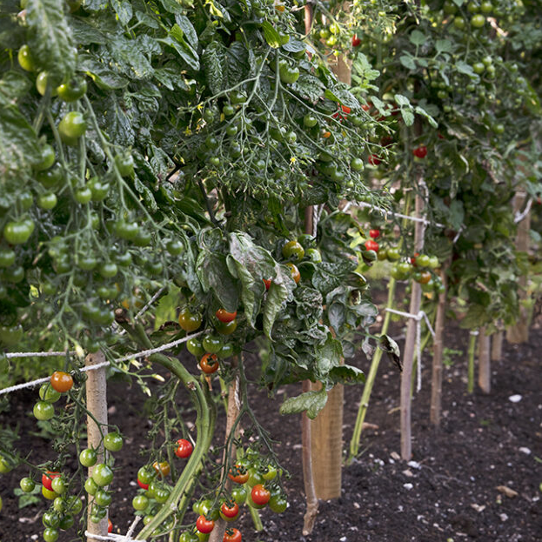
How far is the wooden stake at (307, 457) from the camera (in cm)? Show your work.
Opposite edges: (310, 381), (308, 534)
Actual size ≈ 39.2 cm
Apparent size = √((310 - 308)² + (534 - 381)²) = 153 px
Focal length ≈ 730 px
Distance = focal length · actual size / apparent size = 730 · 39.2 / 153 = 187.0 cm
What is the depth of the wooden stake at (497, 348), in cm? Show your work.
Opposite edges: (498, 330), (496, 361)
Actual size ≈ 14.7 cm
Apparent size = √((498 - 496)² + (361 - 330)²) = 31 px
Distance = focal length · actual size / apparent size = 730 · 14.7 / 31 = 346.2 cm
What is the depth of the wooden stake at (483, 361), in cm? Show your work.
Opposite edges: (484, 328), (484, 393)
Actual size ≈ 26.5 cm
Apparent size = 393 - 328 = 65 px
Distance = focal length · actual size / apparent size = 730 · 26.5 / 65 = 297.6 cm
